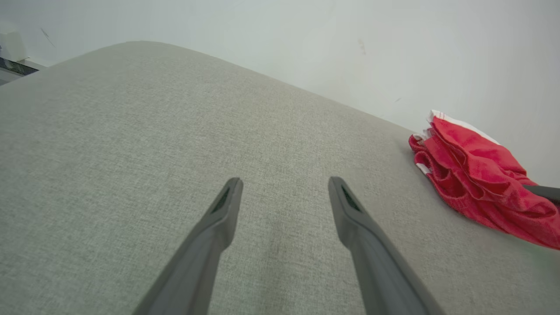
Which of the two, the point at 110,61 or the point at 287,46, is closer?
the point at 110,61

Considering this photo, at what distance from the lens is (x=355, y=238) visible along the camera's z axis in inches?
2.91

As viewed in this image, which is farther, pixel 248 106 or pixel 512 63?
pixel 512 63

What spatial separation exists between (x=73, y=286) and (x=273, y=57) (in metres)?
0.569

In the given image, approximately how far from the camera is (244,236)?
0.149 m

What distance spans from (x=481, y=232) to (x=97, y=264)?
34.0cm

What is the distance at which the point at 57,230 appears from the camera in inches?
4.77

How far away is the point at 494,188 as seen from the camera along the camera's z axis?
0.635ft

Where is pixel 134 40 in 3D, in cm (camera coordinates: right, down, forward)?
(-41.5, -32.2, 60.8)

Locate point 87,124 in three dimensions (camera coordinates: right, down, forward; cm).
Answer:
(-16.8, -2.3, 18.4)

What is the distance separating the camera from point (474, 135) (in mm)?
251

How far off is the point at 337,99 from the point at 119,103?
52.4cm

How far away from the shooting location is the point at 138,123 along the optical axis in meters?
0.199

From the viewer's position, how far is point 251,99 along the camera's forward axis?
0.290m

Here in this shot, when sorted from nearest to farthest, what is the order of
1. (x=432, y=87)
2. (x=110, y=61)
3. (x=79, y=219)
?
(x=79, y=219) < (x=110, y=61) < (x=432, y=87)

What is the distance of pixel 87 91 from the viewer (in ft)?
0.727

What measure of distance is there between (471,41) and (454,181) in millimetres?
464
